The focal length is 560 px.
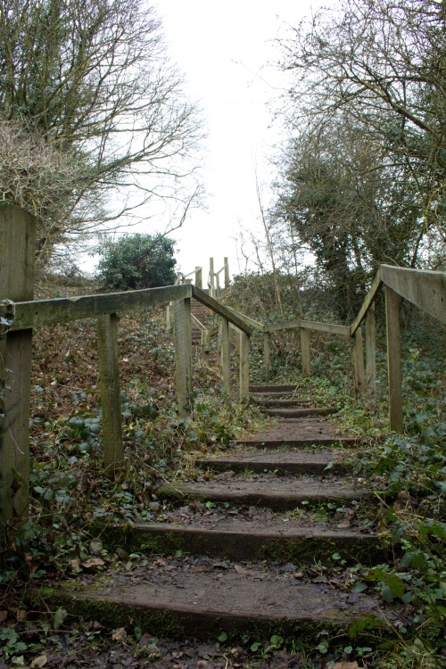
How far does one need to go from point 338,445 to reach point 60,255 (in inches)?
381

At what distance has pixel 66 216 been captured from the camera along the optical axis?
11242 mm

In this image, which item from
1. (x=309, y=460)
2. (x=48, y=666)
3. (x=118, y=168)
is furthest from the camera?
(x=118, y=168)

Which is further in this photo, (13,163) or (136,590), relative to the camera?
(13,163)

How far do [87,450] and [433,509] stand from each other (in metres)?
1.75

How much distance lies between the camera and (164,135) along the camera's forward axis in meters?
15.4

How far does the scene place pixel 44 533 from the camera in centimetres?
232

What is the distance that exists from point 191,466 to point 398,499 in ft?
4.46

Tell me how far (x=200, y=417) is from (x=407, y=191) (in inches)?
239

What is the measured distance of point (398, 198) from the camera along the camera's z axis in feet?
29.4

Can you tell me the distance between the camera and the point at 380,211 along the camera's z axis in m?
9.42

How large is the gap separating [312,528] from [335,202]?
9.29 metres

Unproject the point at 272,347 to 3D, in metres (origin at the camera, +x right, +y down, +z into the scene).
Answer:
(1.06, 0.28, 11.98)

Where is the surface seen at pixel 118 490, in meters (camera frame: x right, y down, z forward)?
(-0.54, 0.80, 2.87)

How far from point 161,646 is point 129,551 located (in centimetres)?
62

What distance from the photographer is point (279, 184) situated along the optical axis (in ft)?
45.0

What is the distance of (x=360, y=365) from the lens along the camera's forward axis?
619cm

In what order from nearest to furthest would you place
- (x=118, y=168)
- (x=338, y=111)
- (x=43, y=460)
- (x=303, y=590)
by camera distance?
1. (x=303, y=590)
2. (x=43, y=460)
3. (x=338, y=111)
4. (x=118, y=168)

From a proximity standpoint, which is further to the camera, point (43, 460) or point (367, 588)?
point (43, 460)

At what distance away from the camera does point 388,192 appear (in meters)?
8.84

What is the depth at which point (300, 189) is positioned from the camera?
1241 cm

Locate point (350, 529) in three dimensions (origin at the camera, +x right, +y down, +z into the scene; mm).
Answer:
(572, 877, 2523)

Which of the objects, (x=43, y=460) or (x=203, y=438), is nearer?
(x=43, y=460)
